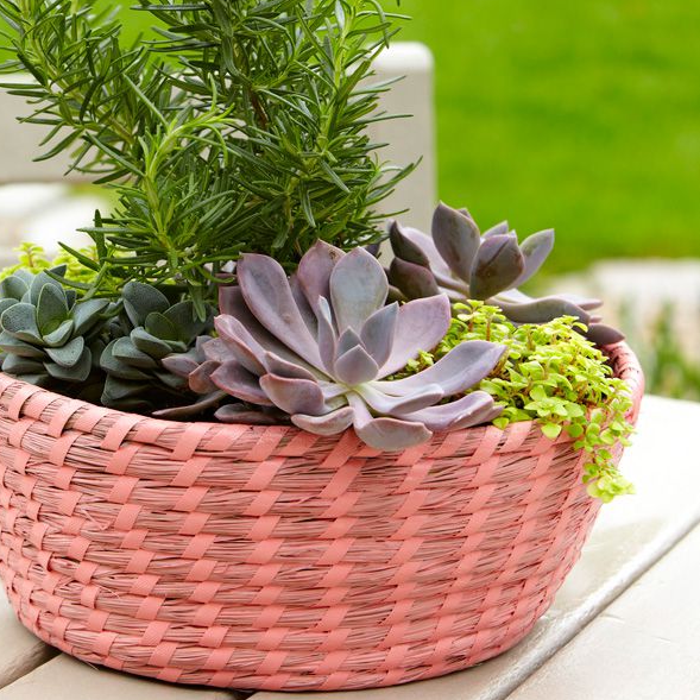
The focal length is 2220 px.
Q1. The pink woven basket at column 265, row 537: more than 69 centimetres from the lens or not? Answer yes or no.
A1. yes

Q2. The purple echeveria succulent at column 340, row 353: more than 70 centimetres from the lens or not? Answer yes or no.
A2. yes

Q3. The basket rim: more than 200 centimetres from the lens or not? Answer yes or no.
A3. no

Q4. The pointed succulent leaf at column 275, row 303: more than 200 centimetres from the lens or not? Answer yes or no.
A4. no

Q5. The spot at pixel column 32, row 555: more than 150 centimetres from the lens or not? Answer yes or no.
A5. no

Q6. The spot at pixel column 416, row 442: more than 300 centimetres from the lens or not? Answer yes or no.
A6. no

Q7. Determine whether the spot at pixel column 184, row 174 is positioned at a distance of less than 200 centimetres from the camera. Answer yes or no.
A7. yes

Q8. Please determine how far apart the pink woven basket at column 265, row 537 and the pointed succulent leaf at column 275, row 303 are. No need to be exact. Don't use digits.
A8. twelve centimetres

